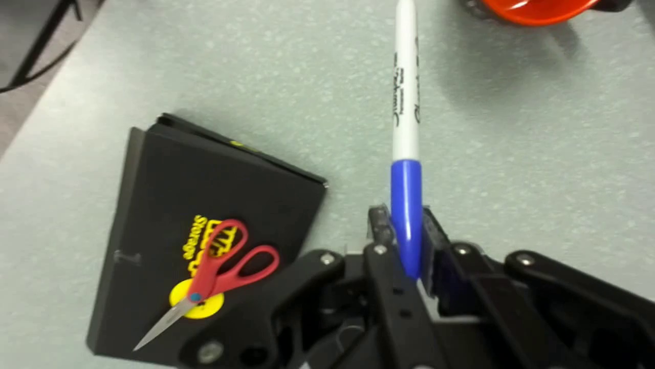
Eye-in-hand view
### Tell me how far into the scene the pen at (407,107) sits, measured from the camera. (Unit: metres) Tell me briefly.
Depth: 0.17 metres.

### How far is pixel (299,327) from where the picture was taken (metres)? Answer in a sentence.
Its depth is about 0.10 metres.

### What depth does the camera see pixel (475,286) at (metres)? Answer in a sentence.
It's roughly 0.10 metres from the lens.

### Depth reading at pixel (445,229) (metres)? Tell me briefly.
Approximately 0.37 metres.

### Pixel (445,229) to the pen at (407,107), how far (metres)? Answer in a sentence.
I get 0.23 metres.

